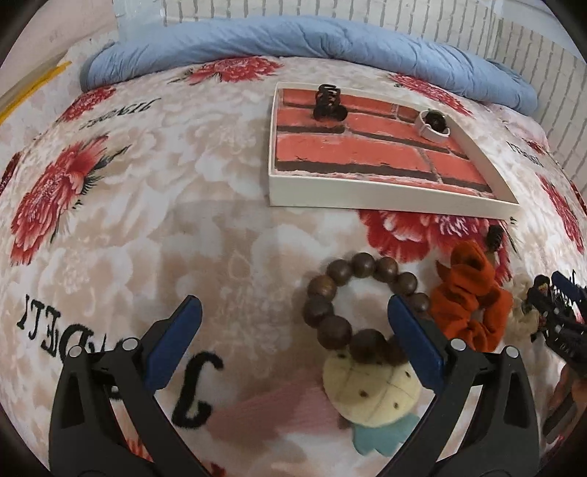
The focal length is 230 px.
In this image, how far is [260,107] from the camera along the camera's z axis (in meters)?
0.304

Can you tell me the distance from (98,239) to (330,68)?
61.4 centimetres

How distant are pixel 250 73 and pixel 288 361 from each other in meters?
0.553

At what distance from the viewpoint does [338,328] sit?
10.7 centimetres

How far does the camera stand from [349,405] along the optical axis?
0.085 meters

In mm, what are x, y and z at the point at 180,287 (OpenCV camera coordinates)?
(-81, 39, 146)

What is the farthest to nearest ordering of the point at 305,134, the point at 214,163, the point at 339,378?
the point at 305,134 → the point at 214,163 → the point at 339,378

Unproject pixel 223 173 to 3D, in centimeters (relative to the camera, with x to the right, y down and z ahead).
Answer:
(-6.9, -6.0, 21.3)

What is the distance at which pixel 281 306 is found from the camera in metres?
0.146

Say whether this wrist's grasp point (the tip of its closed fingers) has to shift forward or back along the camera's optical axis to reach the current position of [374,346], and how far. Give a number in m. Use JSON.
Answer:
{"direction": "back", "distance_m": 0.035}

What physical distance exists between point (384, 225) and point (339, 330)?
0.120 m

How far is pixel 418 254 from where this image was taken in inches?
7.01

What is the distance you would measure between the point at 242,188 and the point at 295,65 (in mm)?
488

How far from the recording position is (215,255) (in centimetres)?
16.3

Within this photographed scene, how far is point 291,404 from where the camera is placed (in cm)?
10.1

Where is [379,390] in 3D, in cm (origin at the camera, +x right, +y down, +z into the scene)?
(4.3, 7.8, 8.7)

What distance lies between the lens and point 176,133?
25.9cm

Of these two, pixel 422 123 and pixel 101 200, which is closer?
pixel 101 200

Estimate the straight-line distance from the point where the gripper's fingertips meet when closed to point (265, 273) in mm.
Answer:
36

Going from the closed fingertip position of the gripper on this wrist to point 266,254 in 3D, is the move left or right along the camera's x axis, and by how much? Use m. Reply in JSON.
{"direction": "left", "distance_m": 0.020}

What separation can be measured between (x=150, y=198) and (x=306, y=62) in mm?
566

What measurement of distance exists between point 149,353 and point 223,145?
0.232 metres

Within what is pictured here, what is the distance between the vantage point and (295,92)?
309mm

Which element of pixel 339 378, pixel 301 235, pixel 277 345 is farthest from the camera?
pixel 301 235

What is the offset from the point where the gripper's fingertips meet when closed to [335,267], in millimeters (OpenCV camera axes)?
(29, -12, 21)

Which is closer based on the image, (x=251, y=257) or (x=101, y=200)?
(x=251, y=257)

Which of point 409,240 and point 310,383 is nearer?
point 310,383
